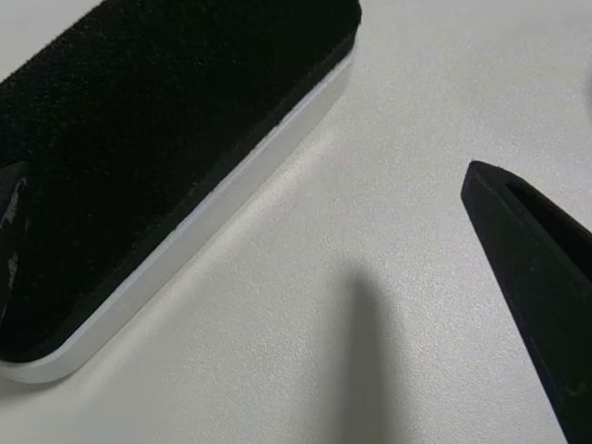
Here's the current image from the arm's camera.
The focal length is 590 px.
The estimated depth of point (102, 95) from the camera is 13.2cm.
The estimated depth of point (202, 357) from the camera is 14.3cm.
The estimated depth of point (258, 357) from the camera is 14.5cm.
The estimated depth of point (90, 227) from the camera is 12.0cm.
The estimated depth of point (270, 75) from the camera is 14.0cm.
The estimated depth of point (514, 114) from the camera is 18.3cm.
